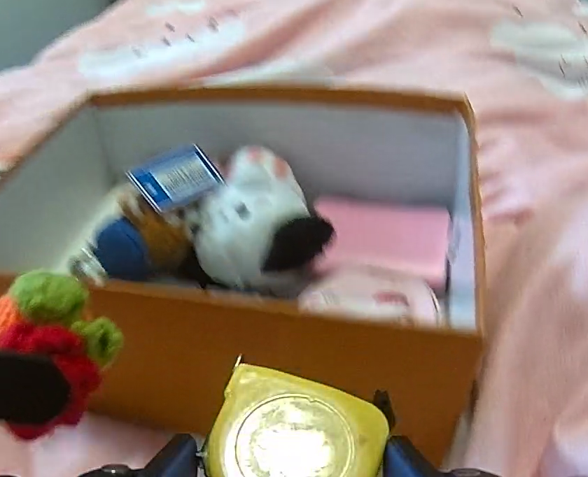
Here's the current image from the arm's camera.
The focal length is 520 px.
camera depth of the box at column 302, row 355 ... 20 cm.
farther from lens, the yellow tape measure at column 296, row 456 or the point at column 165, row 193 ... The point at column 165, row 193.
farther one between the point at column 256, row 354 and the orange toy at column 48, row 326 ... The point at column 256, row 354.
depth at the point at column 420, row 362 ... 19 cm.
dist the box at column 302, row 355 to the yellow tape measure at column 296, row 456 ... 8 cm.
